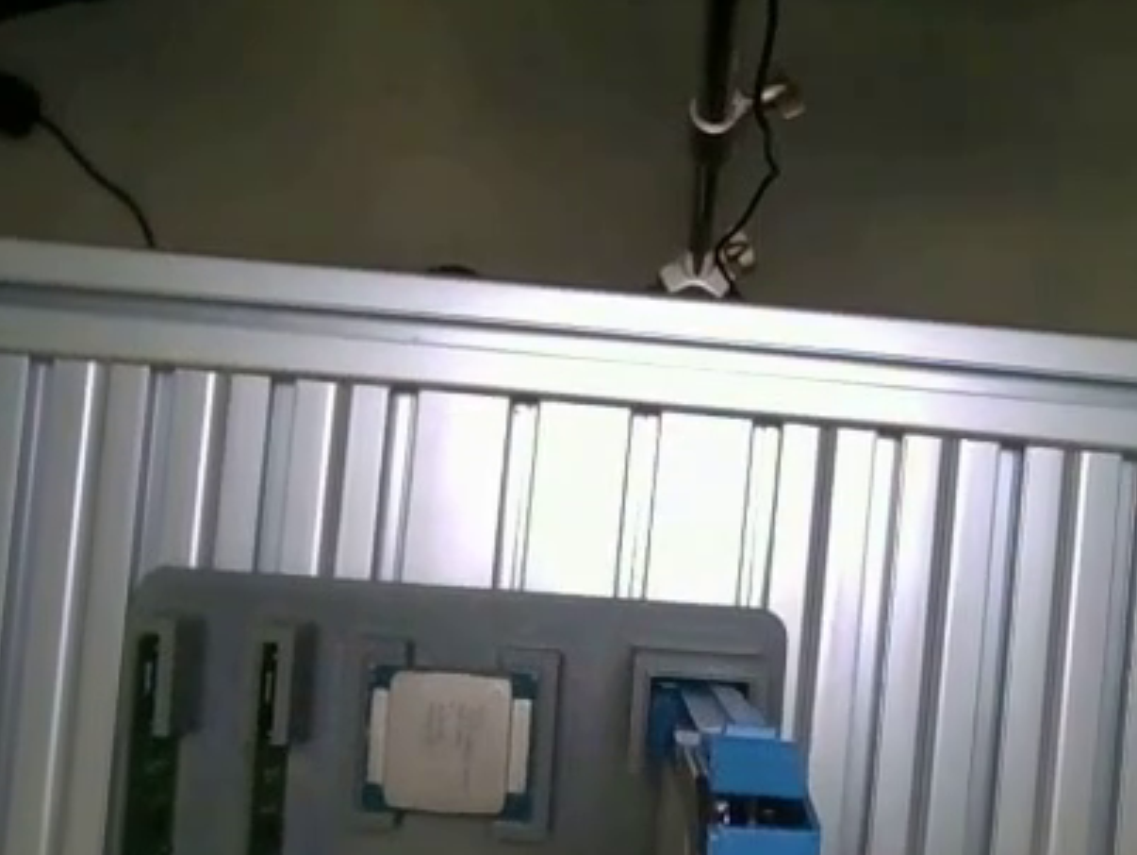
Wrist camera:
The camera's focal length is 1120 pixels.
object width the chip at (445, 740) (millimeters):
51
camera-to-chip at (445, 740) distance (millimeters):
334
range to the grey holder at (312, 632) (millimeters):
349
